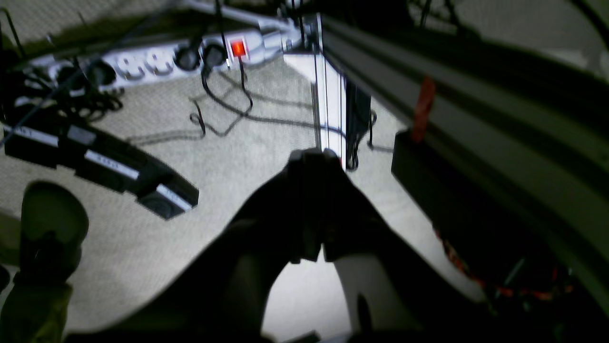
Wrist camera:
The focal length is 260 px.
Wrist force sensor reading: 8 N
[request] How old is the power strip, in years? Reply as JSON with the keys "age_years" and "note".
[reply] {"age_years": null, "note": "The photo doesn't show how old the power strip is."}
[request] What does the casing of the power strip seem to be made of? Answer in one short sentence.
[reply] It seems to be made of plastic.
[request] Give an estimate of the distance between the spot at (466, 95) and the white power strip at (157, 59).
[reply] About 48 centimeters apart.
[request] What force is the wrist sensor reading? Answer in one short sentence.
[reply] The wrist force sensor reads 8 N.
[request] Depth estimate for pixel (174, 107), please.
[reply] Around 55 centimeters.
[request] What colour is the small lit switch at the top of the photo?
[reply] Bright red-orange
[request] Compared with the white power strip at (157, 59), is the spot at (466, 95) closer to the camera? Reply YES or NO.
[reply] YES
